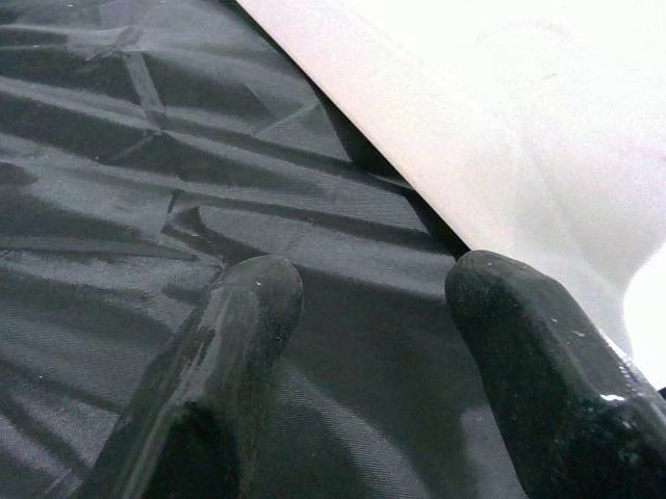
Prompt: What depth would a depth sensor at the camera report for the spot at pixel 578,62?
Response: 10.6 centimetres

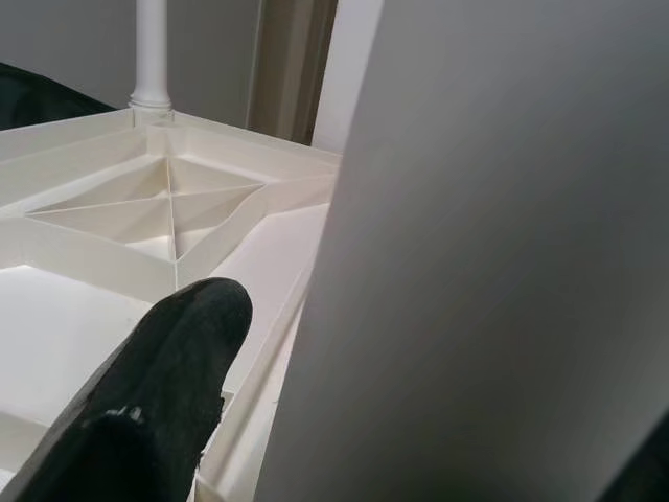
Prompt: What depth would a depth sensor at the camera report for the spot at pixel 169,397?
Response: 6.3 centimetres

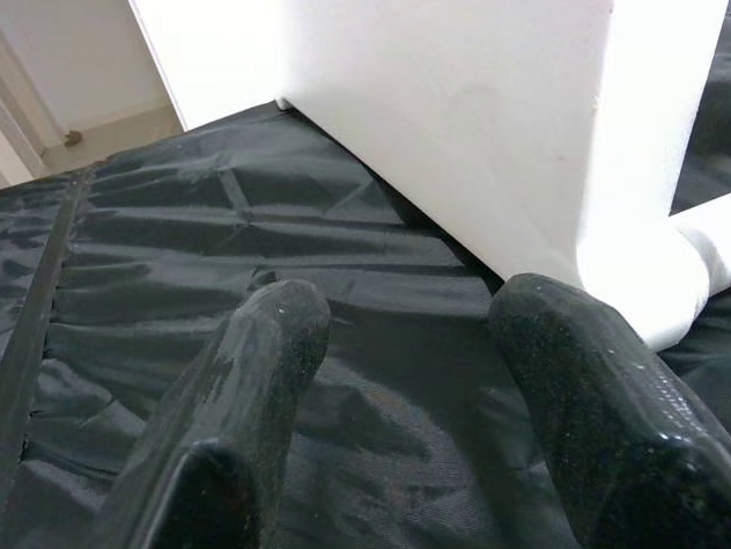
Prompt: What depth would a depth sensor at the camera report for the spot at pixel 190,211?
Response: 37.4 centimetres

